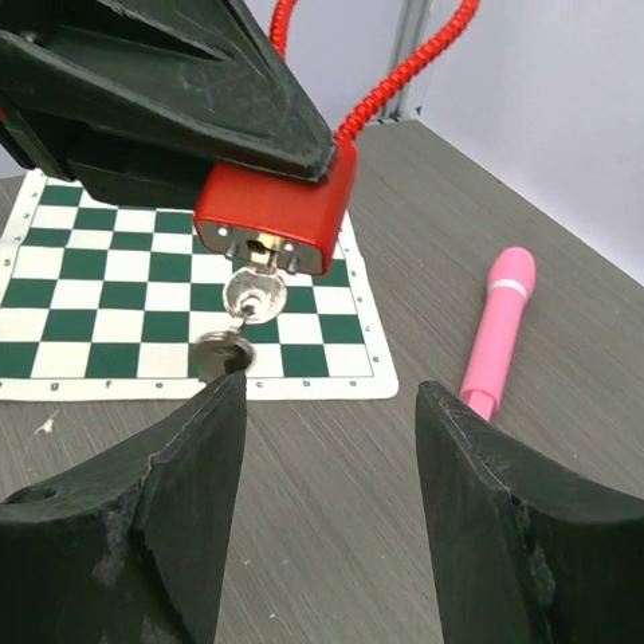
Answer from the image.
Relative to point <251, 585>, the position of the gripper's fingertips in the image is higher.
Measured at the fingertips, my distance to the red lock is 4.6 cm.
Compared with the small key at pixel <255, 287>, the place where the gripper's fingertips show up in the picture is lower.
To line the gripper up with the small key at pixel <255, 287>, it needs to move 1.6 cm to the left.
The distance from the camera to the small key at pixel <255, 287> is 14.0 cm.
